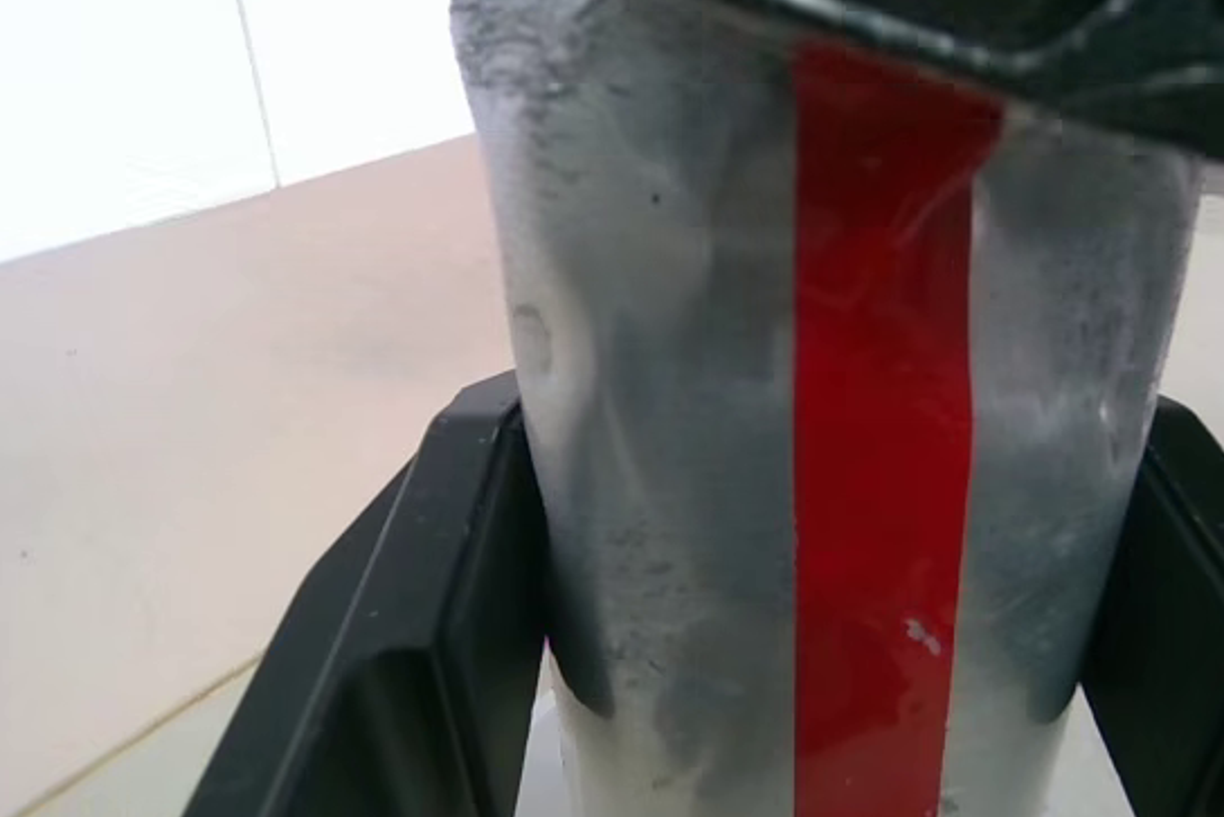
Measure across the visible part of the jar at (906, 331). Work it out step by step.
Real span: about 4.5 cm
Opposite edges: (514, 331), (1168, 331)
Span in pixels = 1168 - 514 = 654 px
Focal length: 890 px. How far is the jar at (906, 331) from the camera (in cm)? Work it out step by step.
Depth = focal length * real span / span in pixels = 890 * 4.5 / 654 = 6.1 cm
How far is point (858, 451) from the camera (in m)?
0.06
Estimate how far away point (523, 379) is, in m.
0.07
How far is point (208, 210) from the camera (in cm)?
59.5
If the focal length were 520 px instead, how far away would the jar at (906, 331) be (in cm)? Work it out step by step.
Depth = focal length * real span / span in pixels = 520 * 4.5 / 654 = 3.6 cm
